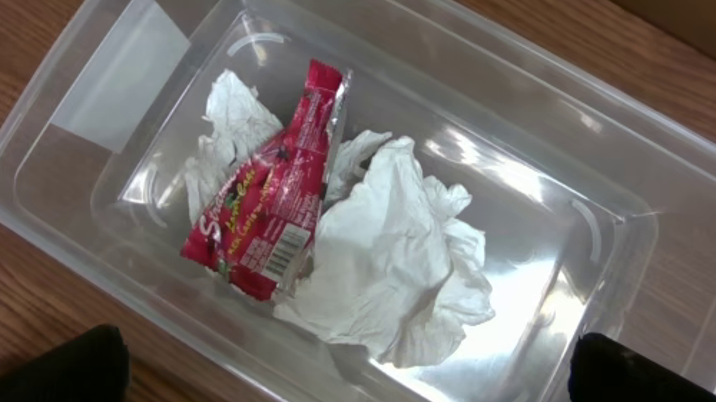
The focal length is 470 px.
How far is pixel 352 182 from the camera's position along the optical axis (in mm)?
274

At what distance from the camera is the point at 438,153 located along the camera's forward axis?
30.6 cm

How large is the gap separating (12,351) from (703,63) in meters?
0.490

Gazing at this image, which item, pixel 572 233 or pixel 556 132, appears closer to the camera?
pixel 556 132

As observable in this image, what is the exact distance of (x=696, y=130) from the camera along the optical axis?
12.19 inches

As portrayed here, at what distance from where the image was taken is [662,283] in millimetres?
262

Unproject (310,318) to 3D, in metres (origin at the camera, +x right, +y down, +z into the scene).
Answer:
(-0.028, 0.067, 0.268)

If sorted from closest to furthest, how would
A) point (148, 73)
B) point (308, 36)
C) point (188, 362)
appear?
1. point (148, 73)
2. point (188, 362)
3. point (308, 36)

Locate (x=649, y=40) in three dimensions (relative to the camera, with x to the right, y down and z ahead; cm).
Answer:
(20.0, -11.0, 31.6)

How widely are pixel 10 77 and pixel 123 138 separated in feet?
0.366

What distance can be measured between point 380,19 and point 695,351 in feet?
0.719

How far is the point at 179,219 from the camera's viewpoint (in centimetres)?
29.7

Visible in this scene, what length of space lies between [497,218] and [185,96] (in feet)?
0.721

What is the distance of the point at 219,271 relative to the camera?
0.263 meters

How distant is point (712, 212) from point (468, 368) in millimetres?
156

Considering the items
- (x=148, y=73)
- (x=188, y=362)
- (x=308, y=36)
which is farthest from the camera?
(x=308, y=36)

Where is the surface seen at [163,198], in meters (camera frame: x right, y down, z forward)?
(-0.125, -0.002, 0.298)

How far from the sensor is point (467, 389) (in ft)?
0.949

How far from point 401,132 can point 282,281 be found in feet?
0.407

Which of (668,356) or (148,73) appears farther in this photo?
(148,73)

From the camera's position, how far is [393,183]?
10.14 inches

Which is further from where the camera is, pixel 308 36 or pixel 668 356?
pixel 308 36

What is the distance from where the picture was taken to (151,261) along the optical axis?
292 mm
